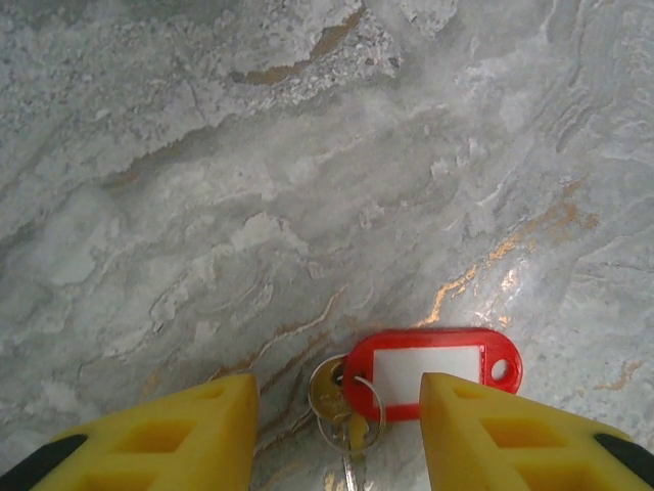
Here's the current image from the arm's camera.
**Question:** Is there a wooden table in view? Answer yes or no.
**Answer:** No.

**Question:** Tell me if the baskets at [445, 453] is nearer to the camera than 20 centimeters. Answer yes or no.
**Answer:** Not in the image.

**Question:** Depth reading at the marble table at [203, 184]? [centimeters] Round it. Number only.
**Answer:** 10

